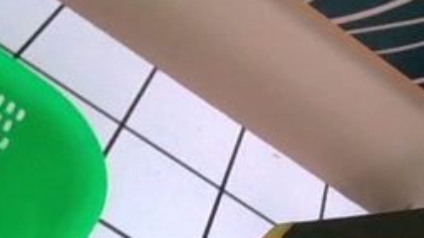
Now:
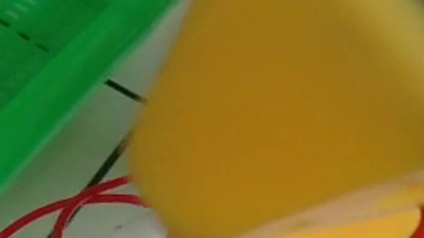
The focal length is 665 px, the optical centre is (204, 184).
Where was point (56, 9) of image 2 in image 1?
out of view
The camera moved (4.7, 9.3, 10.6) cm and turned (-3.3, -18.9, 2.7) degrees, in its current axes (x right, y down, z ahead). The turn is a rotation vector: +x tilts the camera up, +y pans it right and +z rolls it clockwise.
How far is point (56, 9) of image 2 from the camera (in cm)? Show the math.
In image 1: out of view, so can't triangulate
Estimated depth ≈ 32.7 cm
